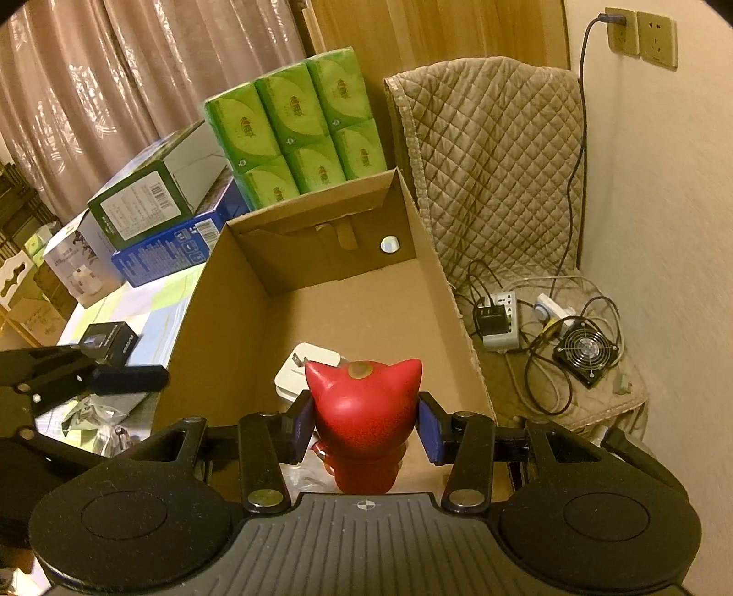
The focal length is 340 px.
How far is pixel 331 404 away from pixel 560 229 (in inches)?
30.43

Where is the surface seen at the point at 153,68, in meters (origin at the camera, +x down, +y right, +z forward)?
(-1.082, -0.918, 0.979)

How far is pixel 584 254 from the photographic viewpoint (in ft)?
2.402

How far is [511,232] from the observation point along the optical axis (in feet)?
2.321

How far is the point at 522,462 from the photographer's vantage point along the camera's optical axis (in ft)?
0.258

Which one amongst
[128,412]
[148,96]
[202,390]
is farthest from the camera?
[148,96]

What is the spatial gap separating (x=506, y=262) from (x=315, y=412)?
0.742 metres

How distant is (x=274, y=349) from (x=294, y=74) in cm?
39.7

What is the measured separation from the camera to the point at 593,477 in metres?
0.055

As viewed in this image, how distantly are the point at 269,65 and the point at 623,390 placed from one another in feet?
5.169

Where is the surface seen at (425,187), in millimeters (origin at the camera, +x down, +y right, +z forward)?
(-254, 117, 626)

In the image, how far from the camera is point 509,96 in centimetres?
51.3

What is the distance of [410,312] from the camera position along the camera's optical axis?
382 mm

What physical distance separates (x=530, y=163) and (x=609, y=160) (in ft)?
0.581

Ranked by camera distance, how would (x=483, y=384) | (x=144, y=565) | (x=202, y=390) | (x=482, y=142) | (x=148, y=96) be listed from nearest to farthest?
(x=144, y=565) < (x=483, y=384) < (x=202, y=390) < (x=482, y=142) < (x=148, y=96)

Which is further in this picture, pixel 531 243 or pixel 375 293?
pixel 531 243

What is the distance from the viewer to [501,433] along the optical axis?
0.088 m

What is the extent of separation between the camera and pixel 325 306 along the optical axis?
421mm

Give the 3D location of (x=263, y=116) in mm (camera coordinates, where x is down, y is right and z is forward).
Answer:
(-302, -151, 435)

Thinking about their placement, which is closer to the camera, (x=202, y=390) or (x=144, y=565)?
(x=144, y=565)

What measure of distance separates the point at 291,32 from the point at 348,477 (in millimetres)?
1447

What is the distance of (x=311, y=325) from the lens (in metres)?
0.406

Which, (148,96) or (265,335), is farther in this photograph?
(148,96)
